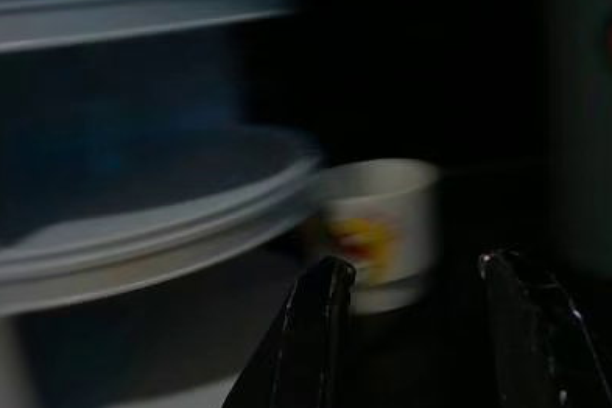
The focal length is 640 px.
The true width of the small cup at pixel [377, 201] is seven centimetres.
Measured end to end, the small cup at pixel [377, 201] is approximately eleven centimetres.
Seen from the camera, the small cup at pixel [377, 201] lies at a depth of thirty-nine centimetres.
